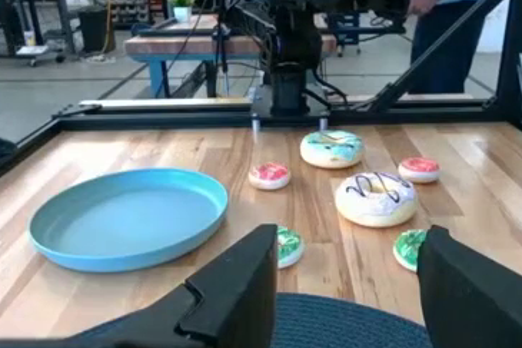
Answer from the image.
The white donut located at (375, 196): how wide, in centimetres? The white donut located at (375, 196): about 8.0cm.
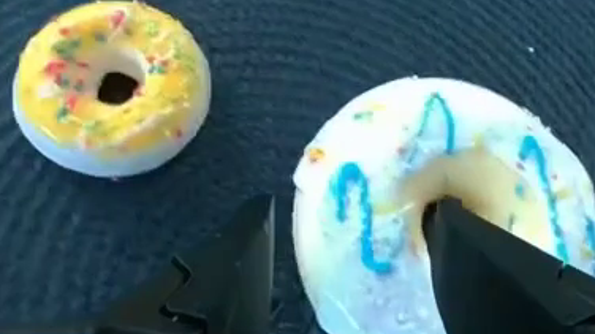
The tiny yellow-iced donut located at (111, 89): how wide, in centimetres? The tiny yellow-iced donut located at (111, 89): about 4.9cm.
